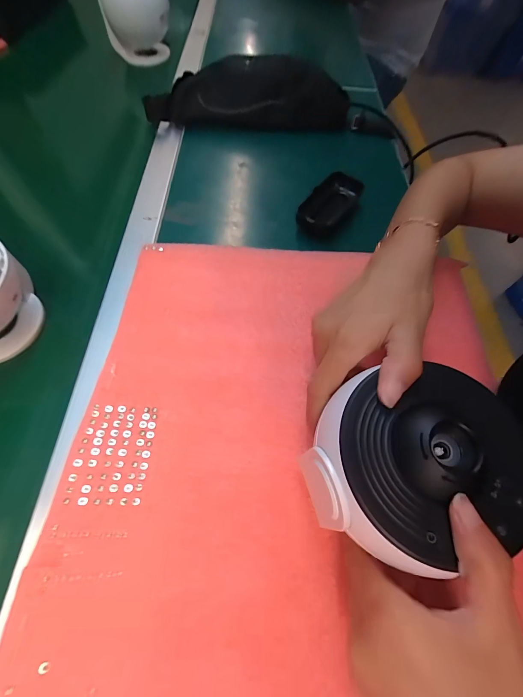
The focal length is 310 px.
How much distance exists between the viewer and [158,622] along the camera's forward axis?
0.20m

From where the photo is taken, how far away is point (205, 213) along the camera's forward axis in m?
0.41

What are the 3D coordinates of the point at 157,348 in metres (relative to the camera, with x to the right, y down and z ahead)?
(-0.101, 0.000, 0.297)

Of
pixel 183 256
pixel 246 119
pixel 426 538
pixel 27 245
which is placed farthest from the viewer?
pixel 27 245

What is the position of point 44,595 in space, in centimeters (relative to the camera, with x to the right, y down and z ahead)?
(-14.5, 16.5, 20.5)

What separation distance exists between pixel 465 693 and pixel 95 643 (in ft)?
0.69

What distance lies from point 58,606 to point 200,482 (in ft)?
0.38

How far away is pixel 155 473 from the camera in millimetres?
249

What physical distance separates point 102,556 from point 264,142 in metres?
0.56

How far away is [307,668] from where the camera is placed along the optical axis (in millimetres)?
198

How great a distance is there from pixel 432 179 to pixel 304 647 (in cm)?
37.5

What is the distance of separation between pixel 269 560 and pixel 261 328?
0.20 meters

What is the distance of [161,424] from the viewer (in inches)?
10.54

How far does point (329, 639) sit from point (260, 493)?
0.325ft

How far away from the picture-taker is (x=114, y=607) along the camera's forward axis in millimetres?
206

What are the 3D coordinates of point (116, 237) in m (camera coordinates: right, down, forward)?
(-0.502, -0.385, 1.058)

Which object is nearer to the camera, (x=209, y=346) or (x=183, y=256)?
(x=209, y=346)

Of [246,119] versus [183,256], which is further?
[246,119]

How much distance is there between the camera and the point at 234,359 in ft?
0.96

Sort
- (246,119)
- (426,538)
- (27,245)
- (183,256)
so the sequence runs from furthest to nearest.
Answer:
(27,245)
(246,119)
(183,256)
(426,538)

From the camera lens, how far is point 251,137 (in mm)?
494

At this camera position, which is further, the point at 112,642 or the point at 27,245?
the point at 27,245

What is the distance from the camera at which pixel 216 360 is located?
29.2cm
